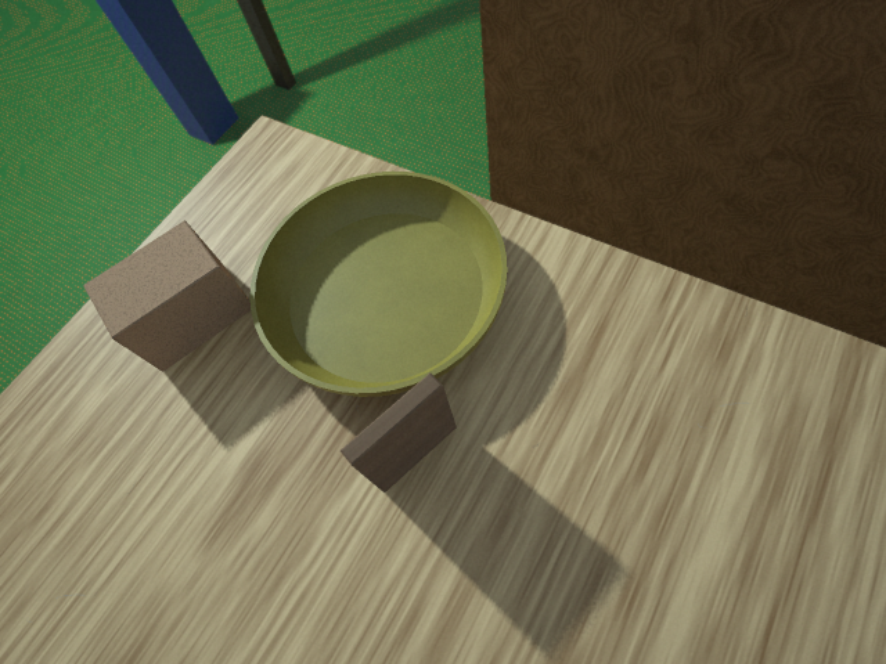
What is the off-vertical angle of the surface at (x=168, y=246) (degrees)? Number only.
90
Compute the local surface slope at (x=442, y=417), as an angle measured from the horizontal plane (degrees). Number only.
90
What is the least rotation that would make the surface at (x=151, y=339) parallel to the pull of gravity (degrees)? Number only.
0
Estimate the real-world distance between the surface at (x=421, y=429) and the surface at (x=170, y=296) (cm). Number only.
15
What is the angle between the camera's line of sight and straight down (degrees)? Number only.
27
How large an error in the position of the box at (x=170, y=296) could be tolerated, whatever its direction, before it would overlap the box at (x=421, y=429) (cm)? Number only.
13
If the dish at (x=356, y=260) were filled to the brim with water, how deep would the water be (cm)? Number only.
2
